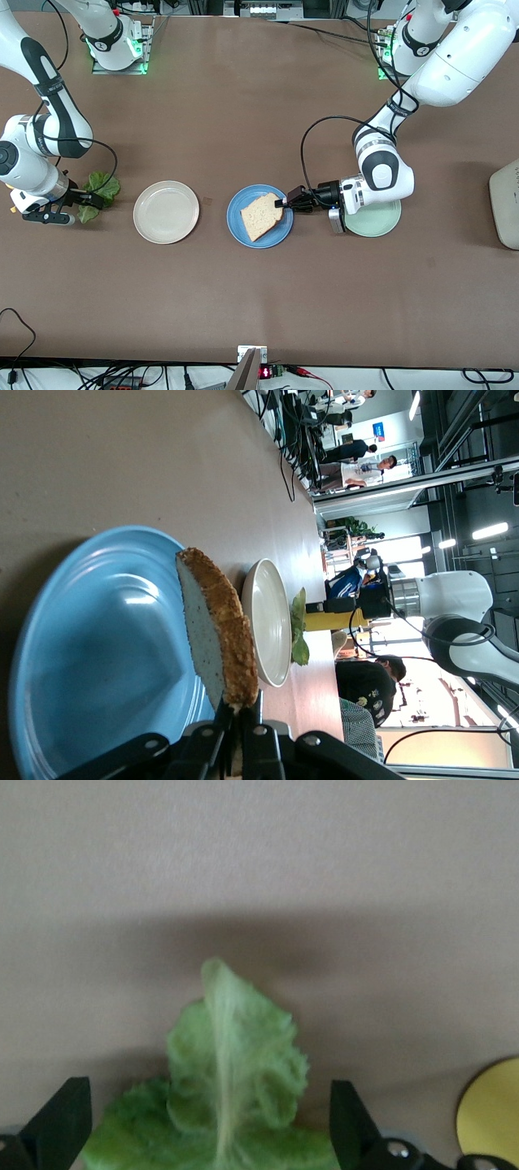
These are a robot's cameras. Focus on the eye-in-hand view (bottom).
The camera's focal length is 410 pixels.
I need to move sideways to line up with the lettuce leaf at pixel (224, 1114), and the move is 0.3 cm to the right.
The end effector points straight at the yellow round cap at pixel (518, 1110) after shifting 12.0 cm to the right and 0.6 cm down.
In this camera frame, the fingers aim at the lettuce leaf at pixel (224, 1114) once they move down.
